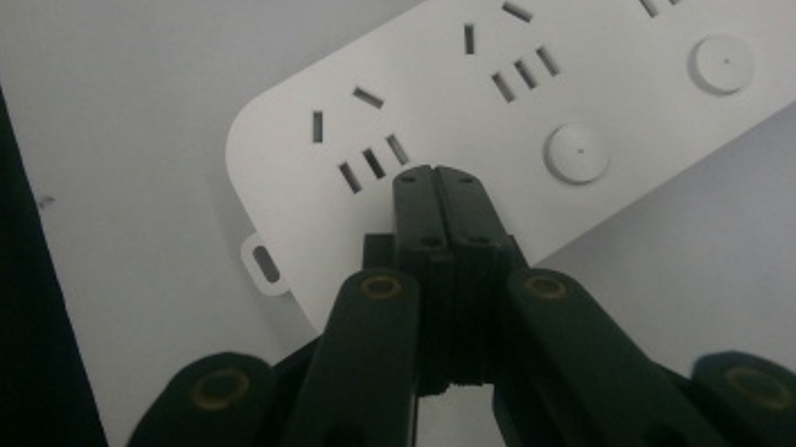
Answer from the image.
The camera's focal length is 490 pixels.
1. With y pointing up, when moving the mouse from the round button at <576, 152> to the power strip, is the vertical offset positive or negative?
positive
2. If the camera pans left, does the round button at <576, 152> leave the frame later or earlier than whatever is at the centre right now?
earlier
